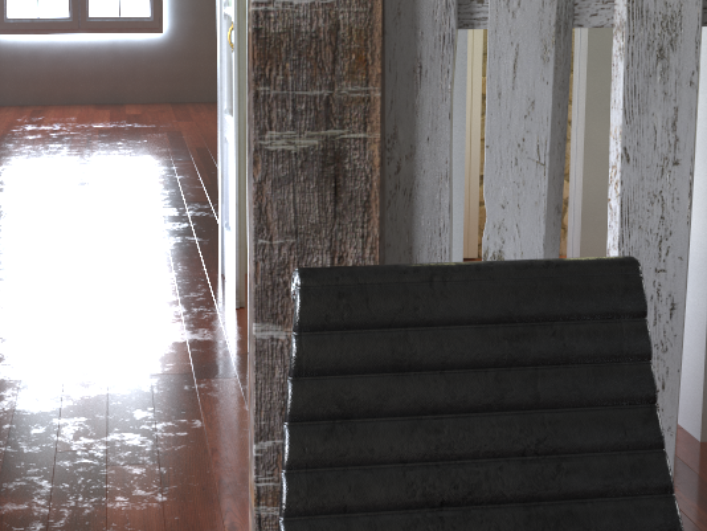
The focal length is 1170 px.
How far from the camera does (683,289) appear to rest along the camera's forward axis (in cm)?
182

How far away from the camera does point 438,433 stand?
1396 mm

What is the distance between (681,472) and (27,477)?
5.79ft

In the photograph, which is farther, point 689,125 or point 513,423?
point 689,125

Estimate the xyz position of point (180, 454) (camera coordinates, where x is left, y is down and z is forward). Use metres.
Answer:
(0.49, 0.53, 3.35)

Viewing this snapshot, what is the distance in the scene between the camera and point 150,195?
6845 mm

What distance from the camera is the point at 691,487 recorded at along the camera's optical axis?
128 inches

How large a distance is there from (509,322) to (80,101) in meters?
10.2

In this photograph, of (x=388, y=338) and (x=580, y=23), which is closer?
(x=388, y=338)

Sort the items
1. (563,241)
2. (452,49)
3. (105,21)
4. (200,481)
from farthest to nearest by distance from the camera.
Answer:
(105,21) > (563,241) > (200,481) > (452,49)

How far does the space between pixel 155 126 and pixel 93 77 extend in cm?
174

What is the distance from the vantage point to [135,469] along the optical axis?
3.25 meters

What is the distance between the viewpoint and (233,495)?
3114mm

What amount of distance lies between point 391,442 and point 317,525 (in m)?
0.12

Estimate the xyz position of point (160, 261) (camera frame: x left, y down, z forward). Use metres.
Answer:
(0.89, -0.02, 5.38)

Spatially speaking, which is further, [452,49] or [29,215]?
[29,215]

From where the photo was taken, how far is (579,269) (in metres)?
1.41

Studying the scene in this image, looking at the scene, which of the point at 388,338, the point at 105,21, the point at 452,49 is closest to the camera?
the point at 388,338

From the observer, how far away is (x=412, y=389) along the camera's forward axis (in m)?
1.39

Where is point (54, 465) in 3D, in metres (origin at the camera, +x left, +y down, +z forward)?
(0.82, 0.55, 3.25)

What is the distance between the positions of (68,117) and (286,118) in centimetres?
895

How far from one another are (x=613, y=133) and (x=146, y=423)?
2.18 metres

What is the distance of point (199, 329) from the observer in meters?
4.44
